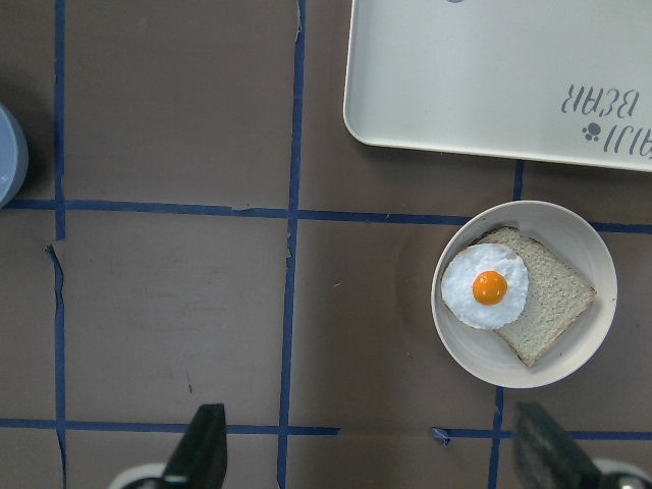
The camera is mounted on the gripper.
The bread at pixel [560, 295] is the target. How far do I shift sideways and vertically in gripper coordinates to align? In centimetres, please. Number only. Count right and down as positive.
(23.5, 3.2)
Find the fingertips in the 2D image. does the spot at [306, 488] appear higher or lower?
lower
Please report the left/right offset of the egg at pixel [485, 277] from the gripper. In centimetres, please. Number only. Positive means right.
14.9
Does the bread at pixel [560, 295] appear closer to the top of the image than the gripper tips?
yes
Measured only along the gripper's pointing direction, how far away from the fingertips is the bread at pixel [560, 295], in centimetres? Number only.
34.0
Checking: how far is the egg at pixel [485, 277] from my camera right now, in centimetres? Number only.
48.5
